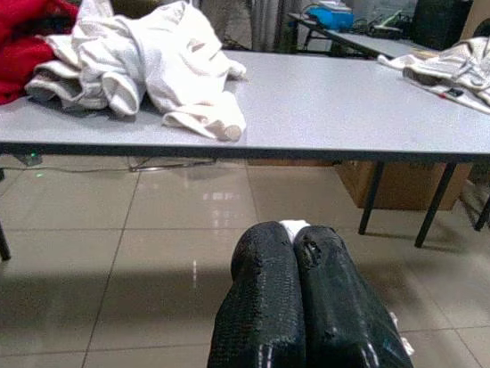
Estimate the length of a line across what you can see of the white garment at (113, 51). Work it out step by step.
Actual size ≈ 33.9 cm
Opposite edges: (45, 37), (240, 78)
Size in pixels = √((240 - 45)² + (78 - 37)²) = 199 px
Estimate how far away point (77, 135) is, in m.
0.428
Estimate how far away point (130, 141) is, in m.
0.430
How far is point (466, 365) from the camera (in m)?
1.018
